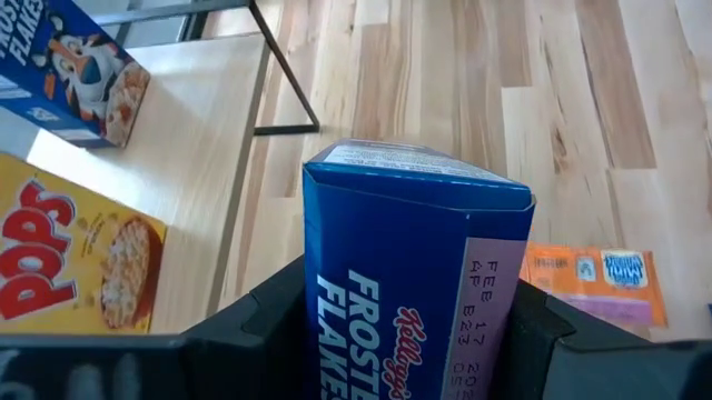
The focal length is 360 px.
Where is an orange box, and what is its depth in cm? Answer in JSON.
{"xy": [602, 279], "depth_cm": 20.0}
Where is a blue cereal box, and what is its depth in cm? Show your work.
Pixel: (418, 221)
Edges: (306, 270), (518, 270)
Apparent span = 518 - 306 = 212 px
Actual span ≈ 3.9 cm
Distance from the camera = focal length × actual span / apparent span = 360 × 3.9 / 212 = 6.6 cm
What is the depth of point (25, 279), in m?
0.16
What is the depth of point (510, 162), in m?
0.37
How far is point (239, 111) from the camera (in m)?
0.27
